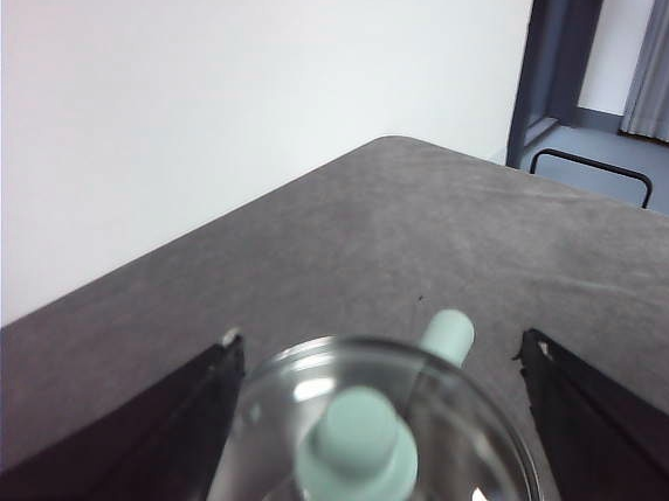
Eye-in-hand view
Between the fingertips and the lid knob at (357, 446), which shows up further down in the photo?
the lid knob at (357, 446)

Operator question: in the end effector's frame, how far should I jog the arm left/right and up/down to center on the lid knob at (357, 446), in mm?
11 left and 77 down

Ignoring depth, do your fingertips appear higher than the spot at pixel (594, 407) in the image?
yes

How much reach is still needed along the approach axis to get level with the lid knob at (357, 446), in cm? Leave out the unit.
5

